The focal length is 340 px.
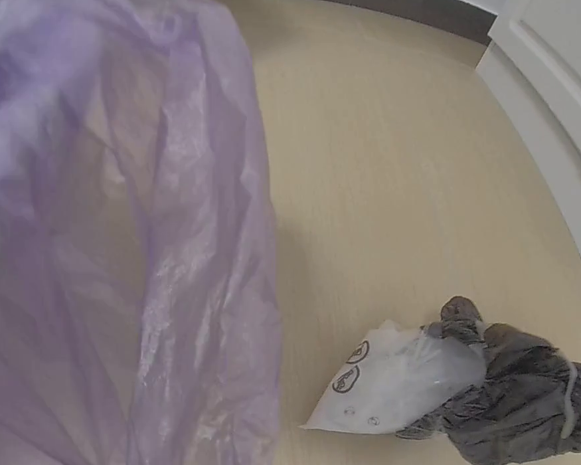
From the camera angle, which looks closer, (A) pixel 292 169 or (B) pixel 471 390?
(B) pixel 471 390

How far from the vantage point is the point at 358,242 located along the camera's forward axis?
357 mm

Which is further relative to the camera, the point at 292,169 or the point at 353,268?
the point at 292,169

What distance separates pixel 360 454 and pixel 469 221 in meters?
0.313

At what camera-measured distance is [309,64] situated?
56.8cm

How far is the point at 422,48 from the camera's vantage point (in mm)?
727

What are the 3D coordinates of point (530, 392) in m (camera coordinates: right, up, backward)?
(0.122, -0.072, -0.138)

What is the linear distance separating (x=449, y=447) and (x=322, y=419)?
0.129 meters

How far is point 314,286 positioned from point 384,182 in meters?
0.179

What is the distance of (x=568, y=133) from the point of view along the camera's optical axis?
1.543 feet

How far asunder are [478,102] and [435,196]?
34.0cm

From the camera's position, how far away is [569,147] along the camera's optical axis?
0.471 meters

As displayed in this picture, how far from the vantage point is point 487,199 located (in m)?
0.450

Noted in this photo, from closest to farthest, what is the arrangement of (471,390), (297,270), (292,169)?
(471,390), (297,270), (292,169)

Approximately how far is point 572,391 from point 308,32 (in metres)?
0.705

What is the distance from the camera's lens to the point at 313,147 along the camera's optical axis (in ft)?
1.427

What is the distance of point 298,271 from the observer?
32.4 centimetres

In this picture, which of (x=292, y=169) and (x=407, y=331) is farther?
(x=292, y=169)

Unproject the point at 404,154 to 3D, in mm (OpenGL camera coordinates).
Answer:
(152, 109, -465)

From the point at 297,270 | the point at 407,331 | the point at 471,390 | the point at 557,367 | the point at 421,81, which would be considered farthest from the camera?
the point at 421,81

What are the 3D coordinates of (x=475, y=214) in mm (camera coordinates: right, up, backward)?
(238, 32, -426)

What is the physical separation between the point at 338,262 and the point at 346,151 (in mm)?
171

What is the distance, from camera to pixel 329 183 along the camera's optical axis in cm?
40.1
